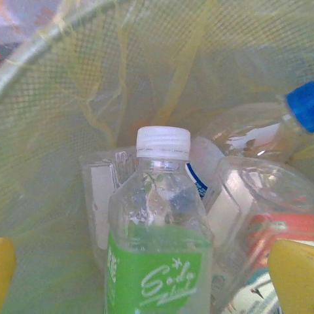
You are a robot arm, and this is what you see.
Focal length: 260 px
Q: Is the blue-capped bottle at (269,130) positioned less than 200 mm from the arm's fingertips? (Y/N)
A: Y
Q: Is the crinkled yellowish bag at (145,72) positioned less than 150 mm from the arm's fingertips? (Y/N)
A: Y
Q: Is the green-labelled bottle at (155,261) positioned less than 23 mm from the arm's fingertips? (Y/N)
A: N
